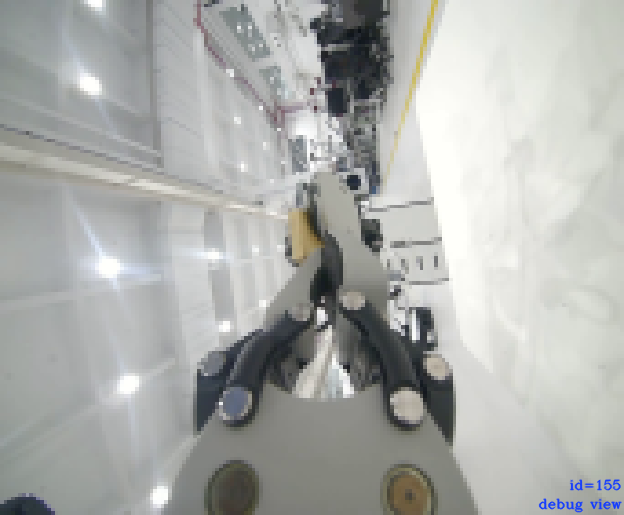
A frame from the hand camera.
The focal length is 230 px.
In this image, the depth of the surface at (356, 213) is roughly 19.5 centimetres.
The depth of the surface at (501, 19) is 24.0 centimetres.
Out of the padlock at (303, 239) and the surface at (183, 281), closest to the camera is the padlock at (303, 239).
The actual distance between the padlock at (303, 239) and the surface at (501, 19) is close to 34.3 centimetres.
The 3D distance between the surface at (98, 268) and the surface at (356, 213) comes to 420.6 centimetres.
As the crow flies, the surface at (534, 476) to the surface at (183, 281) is 457.6 centimetres.
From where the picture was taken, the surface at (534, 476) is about 104.1 centimetres away.
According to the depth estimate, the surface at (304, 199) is 19.7 centimetres from the camera.
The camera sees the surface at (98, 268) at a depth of 302.2 centimetres.
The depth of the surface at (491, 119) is 30.6 centimetres.
